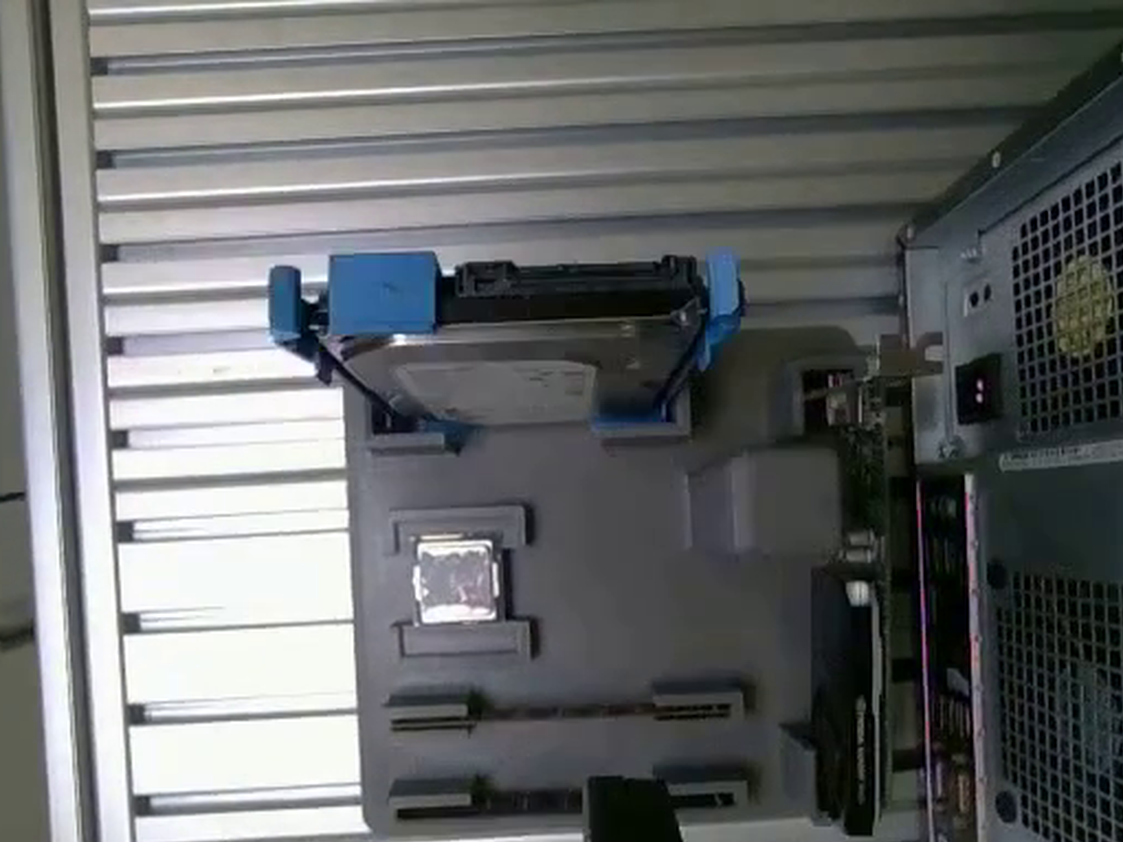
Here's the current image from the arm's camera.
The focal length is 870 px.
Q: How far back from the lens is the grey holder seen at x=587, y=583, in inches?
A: 14 in
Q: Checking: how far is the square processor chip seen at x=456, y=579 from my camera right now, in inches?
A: 14 in
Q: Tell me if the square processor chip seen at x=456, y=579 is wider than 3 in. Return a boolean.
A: false
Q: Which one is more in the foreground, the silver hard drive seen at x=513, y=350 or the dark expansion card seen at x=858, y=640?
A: the silver hard drive
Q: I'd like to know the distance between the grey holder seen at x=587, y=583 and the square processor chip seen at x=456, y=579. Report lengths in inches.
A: 2 in
